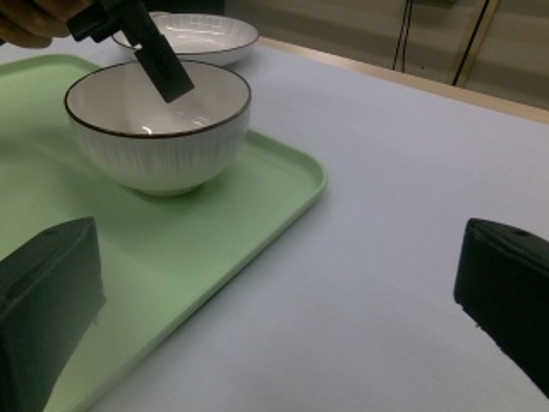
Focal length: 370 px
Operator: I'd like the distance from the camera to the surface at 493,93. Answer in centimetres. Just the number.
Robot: 137.9
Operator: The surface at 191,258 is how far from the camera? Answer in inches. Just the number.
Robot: 8.3
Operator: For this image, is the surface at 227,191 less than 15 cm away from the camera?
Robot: No.
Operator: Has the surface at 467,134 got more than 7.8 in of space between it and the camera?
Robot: Yes.
